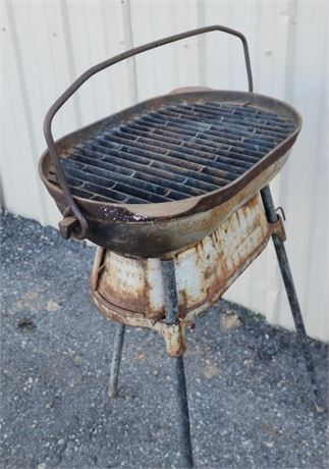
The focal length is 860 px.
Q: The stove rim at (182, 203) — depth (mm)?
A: 1283 mm
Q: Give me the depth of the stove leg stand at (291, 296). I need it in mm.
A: 1737 mm
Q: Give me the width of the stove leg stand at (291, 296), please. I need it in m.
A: 0.017 m
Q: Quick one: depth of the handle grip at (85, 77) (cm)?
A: 132.3 cm
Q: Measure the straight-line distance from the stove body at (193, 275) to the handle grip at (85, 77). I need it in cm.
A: 38.1 cm
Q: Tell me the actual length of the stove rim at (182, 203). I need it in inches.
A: 16.0 in
